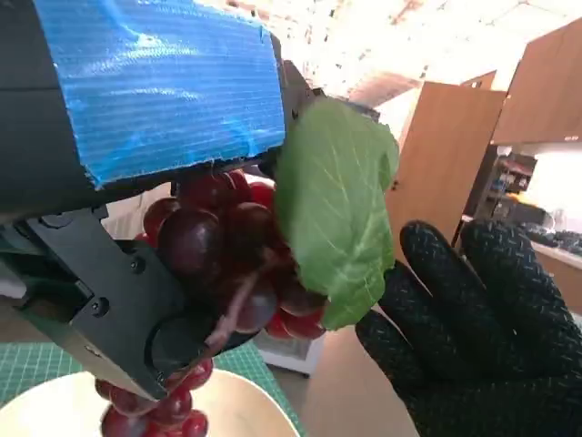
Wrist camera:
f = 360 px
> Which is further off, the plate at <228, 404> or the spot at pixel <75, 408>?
plate at <228, 404>
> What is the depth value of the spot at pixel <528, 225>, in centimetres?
271.0
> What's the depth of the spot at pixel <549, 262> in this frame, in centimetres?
219.8
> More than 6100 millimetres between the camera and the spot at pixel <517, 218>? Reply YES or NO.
NO.
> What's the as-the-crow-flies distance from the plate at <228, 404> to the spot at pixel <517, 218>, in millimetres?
3135
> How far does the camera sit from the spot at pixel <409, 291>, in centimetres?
15.5
